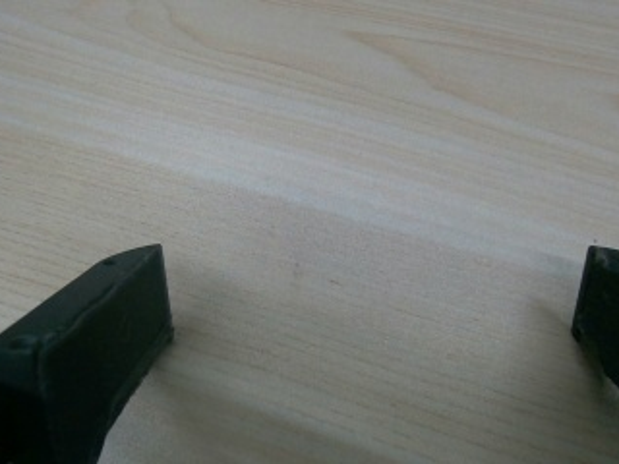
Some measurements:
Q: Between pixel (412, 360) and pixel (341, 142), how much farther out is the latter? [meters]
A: 0.029 m
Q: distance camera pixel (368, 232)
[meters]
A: 0.109 m
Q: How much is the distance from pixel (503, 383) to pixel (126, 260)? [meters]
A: 0.082 m
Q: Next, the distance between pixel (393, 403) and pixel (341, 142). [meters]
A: 0.072 m
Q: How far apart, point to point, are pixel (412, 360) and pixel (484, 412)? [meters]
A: 0.018 m
